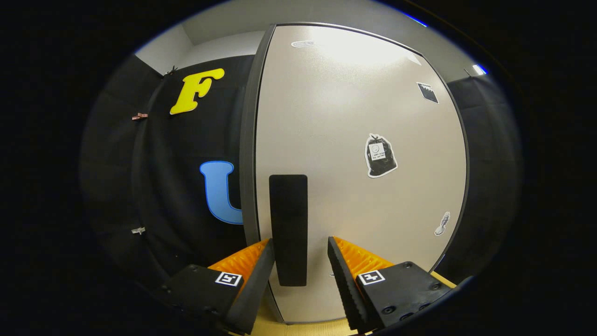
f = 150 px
Operator: How far away does the spot at (226, 160) sit from the point where this was shot?
Robot: about 55.9 cm
Operator: Range to the spot at (224, 189)?
Robot: about 55.8 cm
Operator: does the camera sit more than 40 cm from the spot at (248, 71)
Write 1 for yes and 0 for no.
Robot: 1
